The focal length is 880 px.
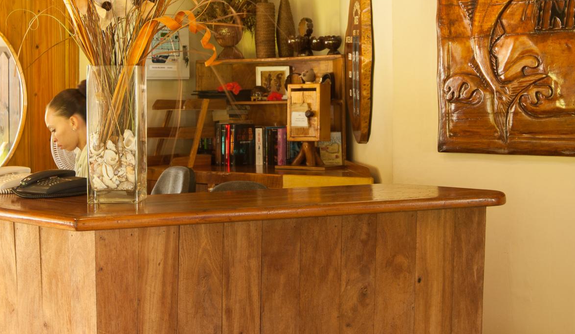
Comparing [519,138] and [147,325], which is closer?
[147,325]

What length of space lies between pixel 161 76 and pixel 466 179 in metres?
2.55

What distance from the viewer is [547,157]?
399 centimetres

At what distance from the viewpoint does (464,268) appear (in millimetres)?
2831

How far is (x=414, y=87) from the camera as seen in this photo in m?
4.33

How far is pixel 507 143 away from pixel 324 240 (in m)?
1.74

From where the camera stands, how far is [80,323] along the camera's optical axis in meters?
2.36

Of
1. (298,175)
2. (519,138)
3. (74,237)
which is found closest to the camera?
(74,237)

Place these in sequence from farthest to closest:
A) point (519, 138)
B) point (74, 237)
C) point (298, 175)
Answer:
point (298, 175) > point (519, 138) > point (74, 237)

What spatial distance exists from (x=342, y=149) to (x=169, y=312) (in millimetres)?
3039

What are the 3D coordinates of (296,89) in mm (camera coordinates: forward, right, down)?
(5207, 53, -459)

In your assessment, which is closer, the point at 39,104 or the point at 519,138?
the point at 519,138

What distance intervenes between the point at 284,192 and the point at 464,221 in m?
0.58

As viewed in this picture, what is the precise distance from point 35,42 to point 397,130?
8.27ft

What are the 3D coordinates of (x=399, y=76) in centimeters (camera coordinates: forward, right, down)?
(440, 56, -45)

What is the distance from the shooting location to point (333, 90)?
18.0ft

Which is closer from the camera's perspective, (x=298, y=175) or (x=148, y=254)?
(x=148, y=254)

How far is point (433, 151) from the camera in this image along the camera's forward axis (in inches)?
169

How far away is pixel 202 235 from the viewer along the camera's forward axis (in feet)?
7.96

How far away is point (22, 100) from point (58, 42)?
0.52 m

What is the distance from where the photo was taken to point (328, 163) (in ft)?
17.1

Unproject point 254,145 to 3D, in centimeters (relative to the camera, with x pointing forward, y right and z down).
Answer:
(573, -21, -14)

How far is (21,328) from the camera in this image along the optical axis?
2.57 m
